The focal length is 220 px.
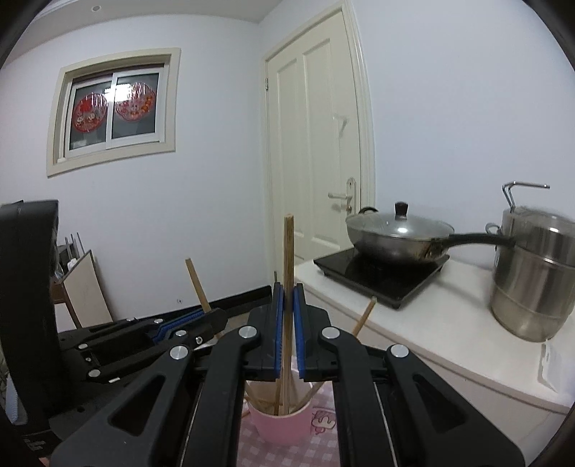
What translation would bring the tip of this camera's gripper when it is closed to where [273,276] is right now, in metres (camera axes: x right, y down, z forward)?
(-0.108, 0.311, 1.698)

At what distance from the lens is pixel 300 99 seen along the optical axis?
116.7cm

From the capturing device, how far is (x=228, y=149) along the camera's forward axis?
1.50 meters

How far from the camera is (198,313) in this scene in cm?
14.7

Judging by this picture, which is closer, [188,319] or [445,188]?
[188,319]

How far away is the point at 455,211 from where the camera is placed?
597 millimetres

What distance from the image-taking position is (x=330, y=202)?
1145 mm

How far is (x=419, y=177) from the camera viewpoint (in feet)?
2.28

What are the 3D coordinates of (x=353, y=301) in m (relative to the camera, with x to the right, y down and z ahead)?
(0.149, 0.150, 0.467)

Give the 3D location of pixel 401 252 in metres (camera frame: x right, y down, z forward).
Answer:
(0.261, 0.042, 0.458)

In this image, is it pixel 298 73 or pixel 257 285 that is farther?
pixel 257 285

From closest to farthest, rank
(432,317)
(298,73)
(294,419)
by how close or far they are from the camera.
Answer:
(294,419) < (432,317) < (298,73)

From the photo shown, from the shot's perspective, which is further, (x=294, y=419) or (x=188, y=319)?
(x=294, y=419)

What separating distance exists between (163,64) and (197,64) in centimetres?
28.7

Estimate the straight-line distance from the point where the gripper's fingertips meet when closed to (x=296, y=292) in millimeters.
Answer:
18

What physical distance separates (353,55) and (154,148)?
132.4cm

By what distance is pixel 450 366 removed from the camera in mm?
240

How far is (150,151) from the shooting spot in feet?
4.00

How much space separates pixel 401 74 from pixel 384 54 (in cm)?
13.6

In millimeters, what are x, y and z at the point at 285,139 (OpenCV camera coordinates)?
(-7, -622, 1379)

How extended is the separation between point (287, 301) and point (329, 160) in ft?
3.53

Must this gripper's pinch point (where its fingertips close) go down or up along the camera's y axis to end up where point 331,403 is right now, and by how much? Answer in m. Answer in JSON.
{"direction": "down", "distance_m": 0.234}

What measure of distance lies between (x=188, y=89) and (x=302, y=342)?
5.708 ft

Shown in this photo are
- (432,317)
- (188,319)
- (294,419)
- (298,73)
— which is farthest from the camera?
(298,73)

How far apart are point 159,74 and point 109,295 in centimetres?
169.0

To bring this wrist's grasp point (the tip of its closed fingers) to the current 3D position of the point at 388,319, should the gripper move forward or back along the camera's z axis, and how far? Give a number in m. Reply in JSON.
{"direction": "forward", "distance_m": 0.257}

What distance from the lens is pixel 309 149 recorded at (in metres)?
1.20
